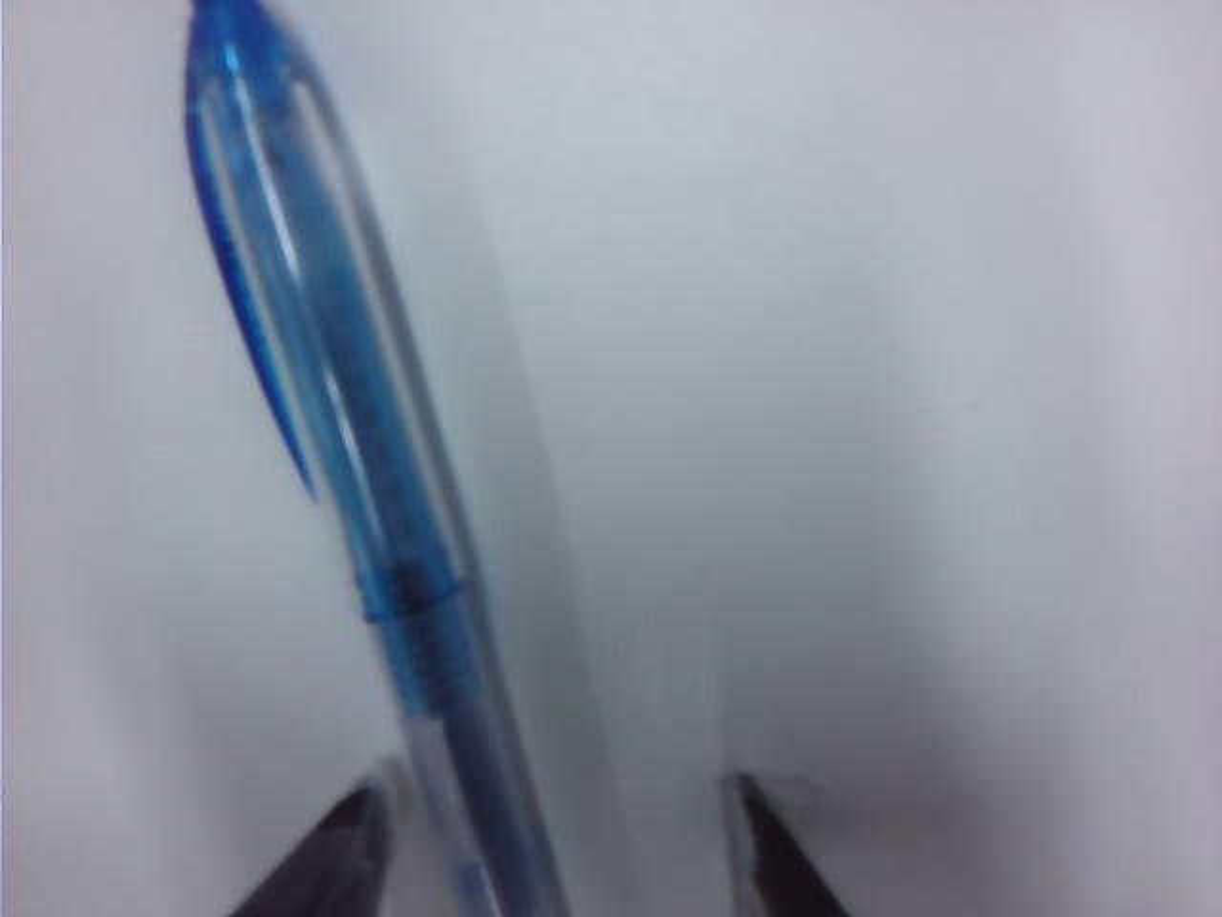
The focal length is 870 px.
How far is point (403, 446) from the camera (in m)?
0.09
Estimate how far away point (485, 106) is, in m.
0.09
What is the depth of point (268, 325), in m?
0.09
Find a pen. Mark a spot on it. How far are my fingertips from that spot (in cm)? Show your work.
Where the fingertips would meet: pixel (540, 794), depth ≈ 9.6 cm
Pen: pixel (363, 461), depth ≈ 9.2 cm
Forward = object depth - fingertip depth = 9.2 - 9.6 = -0.4 cm
Right of the fingertips ≈ -1.9 cm
Down from the fingertips ≈ -3.7 cm
Distance = √(forward² + right² + down²) = √((-0.4)² + (-1.9)² + (-3.7)²) = 4.2 cm
